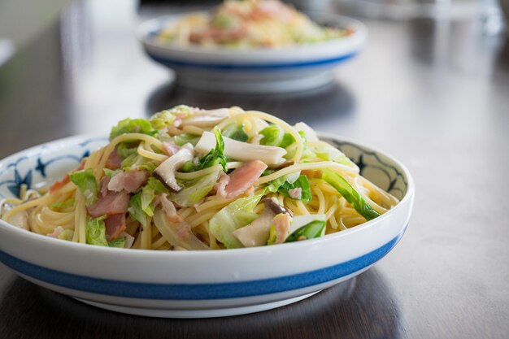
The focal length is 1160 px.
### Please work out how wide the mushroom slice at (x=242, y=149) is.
About 0.011 metres.

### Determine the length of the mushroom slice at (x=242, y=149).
About 0.052 metres.

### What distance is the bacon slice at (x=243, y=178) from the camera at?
About 0.676 metres.

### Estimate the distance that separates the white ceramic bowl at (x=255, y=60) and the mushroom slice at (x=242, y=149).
About 0.401 metres.

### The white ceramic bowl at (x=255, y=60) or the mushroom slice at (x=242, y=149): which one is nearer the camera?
The mushroom slice.

